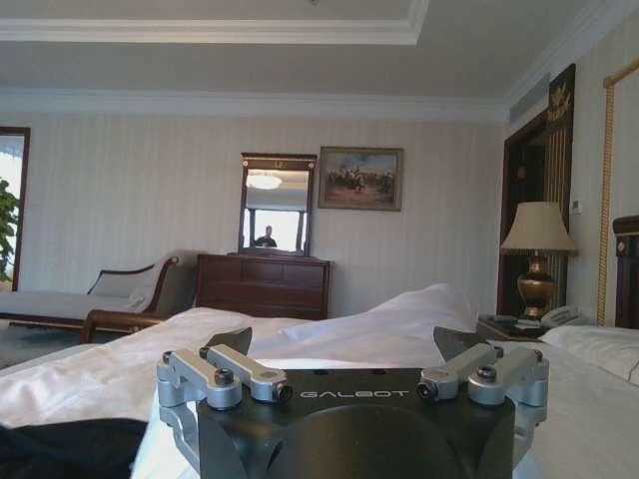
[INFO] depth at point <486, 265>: 3631 millimeters
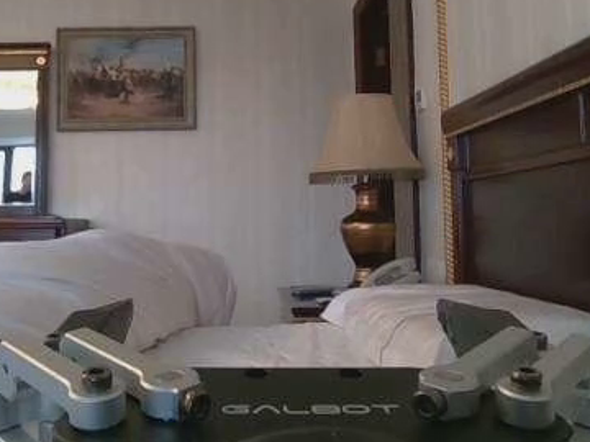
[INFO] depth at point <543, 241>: 1448 millimeters
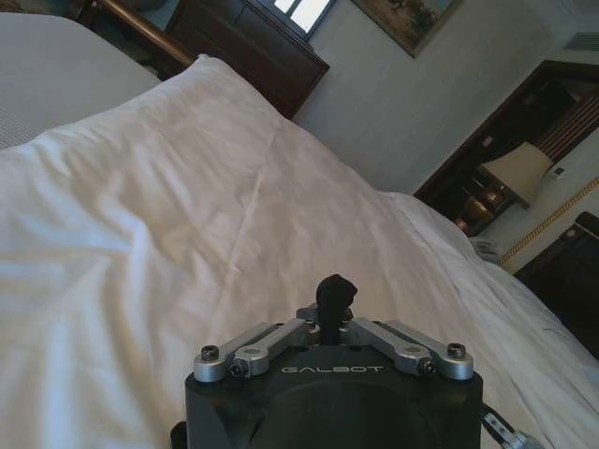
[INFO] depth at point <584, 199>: 2191 millimeters
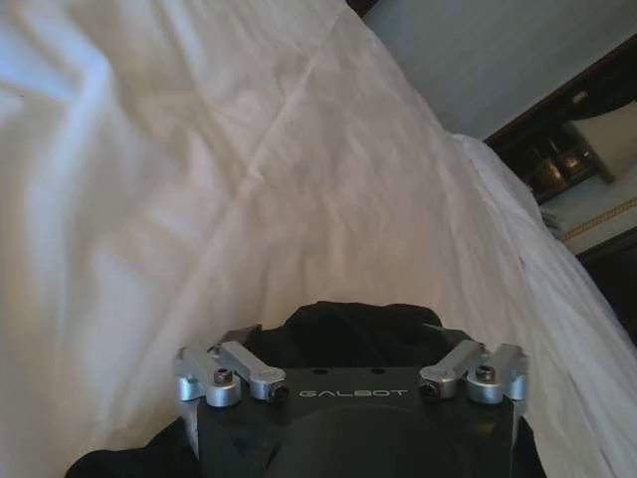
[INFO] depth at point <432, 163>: 875 millimeters
